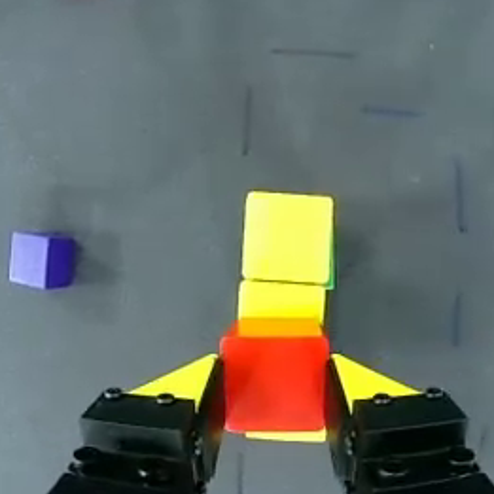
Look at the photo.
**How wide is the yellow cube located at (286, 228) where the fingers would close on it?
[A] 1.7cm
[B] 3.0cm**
B

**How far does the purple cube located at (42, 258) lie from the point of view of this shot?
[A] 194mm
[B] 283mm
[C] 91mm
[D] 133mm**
A

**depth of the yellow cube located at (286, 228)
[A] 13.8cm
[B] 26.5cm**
A

